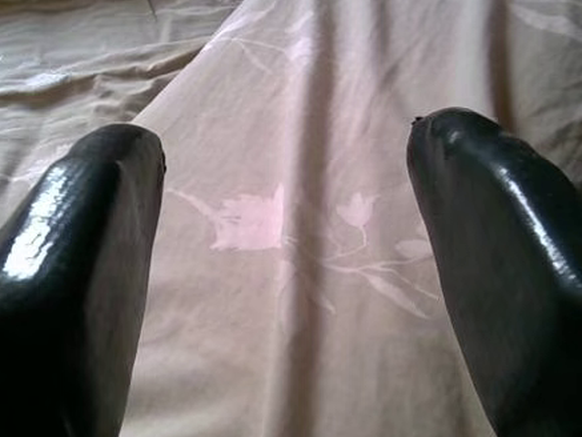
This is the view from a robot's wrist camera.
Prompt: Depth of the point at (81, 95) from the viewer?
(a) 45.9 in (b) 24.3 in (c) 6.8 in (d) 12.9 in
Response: b

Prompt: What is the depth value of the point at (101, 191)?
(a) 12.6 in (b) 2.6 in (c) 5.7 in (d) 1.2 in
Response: b

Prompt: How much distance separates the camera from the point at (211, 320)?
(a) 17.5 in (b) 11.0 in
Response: b

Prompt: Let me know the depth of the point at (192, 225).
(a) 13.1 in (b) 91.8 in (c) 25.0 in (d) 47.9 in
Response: a

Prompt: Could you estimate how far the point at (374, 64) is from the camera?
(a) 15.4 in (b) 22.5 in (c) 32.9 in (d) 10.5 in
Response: a

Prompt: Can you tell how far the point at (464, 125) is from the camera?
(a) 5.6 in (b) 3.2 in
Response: b

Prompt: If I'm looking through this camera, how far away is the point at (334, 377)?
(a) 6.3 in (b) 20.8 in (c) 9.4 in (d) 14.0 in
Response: c

